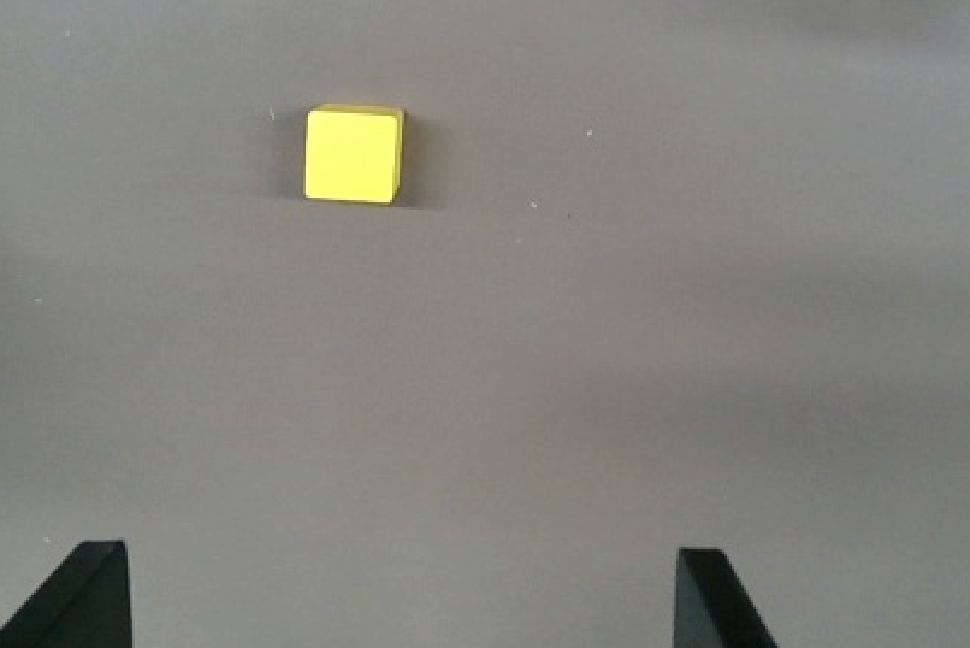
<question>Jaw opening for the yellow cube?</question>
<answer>5.2 cm.</answer>
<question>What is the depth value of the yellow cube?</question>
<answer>51.8 cm.</answer>
